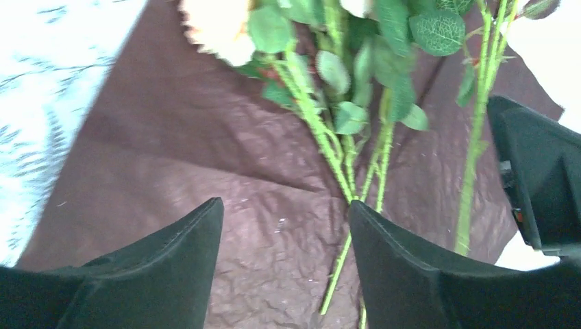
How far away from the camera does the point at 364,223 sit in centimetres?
11.9

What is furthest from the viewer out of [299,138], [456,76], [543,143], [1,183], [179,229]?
[456,76]

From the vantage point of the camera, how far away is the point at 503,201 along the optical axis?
16.38 inches

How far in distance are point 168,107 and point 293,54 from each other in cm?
10.7

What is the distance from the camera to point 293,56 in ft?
0.78

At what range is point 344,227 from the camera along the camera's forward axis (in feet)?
1.01

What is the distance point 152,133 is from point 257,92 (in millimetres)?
88

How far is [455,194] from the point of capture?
0.38 metres

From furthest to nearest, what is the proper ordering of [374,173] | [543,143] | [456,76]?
[456,76]
[374,173]
[543,143]

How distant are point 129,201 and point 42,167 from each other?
5.7 cm

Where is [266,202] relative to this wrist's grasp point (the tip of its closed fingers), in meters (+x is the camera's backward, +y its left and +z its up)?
(-0.117, 0.021, -0.013)

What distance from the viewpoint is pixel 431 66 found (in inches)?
12.71

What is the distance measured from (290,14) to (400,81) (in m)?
0.10

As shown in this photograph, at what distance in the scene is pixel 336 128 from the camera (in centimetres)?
26.5

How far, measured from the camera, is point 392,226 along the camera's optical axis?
107 millimetres

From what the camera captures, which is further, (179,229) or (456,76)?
(456,76)

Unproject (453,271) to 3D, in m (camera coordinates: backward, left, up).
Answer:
(-0.062, -0.034, -0.022)

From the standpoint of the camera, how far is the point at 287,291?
29.3cm

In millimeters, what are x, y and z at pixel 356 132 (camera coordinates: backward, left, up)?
(-272, -60, 32)

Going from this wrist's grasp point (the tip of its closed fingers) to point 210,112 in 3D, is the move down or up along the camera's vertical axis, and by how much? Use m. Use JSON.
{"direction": "up", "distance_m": 0.063}

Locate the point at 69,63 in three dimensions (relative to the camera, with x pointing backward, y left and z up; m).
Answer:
(-0.190, 0.145, 0.068)

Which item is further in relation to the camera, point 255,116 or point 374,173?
point 374,173

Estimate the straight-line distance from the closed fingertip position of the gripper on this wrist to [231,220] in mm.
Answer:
120

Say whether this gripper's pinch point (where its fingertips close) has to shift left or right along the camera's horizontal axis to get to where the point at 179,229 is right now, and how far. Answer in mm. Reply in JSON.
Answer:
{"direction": "left", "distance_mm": 37}

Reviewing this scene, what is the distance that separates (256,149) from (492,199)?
0.35 meters

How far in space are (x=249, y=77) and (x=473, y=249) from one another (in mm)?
388

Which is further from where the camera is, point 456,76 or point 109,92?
point 456,76
